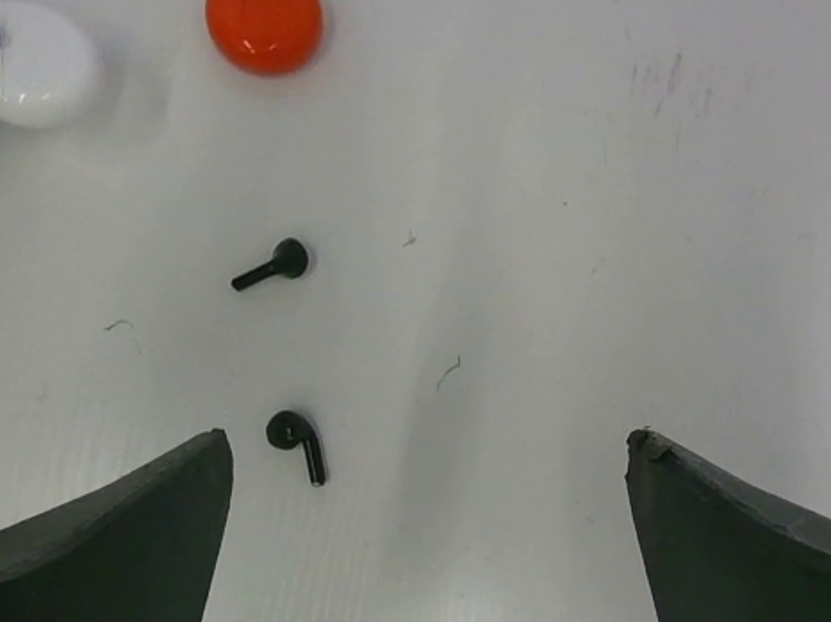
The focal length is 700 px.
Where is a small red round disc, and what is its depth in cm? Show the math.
Pixel: (264, 8)
Endpoints: (207, 16), (321, 16)
Apparent span = 321 − 207 = 114 px
Physical span ≈ 4.7 cm
Depth = focal length × physical span ÷ apparent span = 700 × 4.7 ÷ 114 = 28.9 cm
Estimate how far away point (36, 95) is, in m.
0.247
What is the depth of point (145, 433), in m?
0.272
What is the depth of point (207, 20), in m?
0.293
